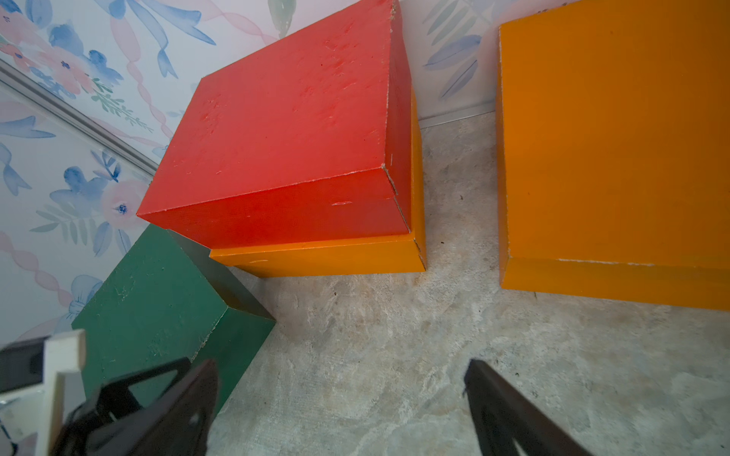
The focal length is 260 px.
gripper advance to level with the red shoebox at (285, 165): 184 millimeters.
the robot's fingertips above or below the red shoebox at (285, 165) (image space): Below.
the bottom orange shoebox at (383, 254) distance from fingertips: 250 millimeters.
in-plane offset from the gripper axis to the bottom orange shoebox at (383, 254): 44 millimeters to the right, 93 millimeters down.
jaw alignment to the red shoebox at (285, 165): 64 millimeters to the left, 28 millimeters up.
